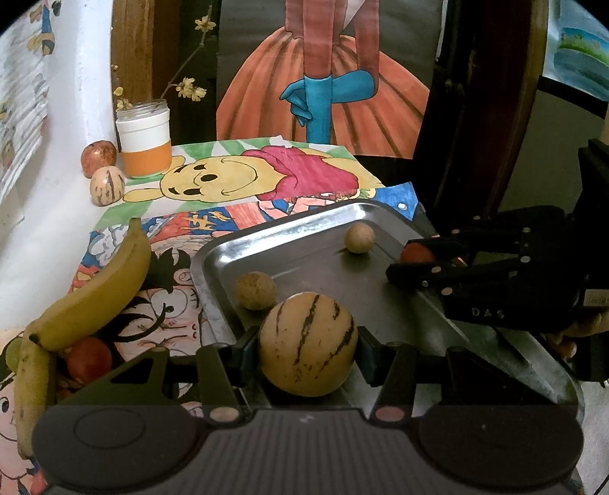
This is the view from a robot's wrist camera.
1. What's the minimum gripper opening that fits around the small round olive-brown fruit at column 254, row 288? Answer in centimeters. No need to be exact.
Around 3 centimeters, I'd say.
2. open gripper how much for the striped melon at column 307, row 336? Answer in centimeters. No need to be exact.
4 centimeters
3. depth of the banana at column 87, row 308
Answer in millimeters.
137 millimeters.
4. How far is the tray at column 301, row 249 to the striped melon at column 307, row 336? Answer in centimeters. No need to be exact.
Around 14 centimeters, point to point.
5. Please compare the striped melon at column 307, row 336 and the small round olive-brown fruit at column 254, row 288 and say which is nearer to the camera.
It looks like the striped melon is nearer.
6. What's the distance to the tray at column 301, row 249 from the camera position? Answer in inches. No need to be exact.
10 inches, roughly.
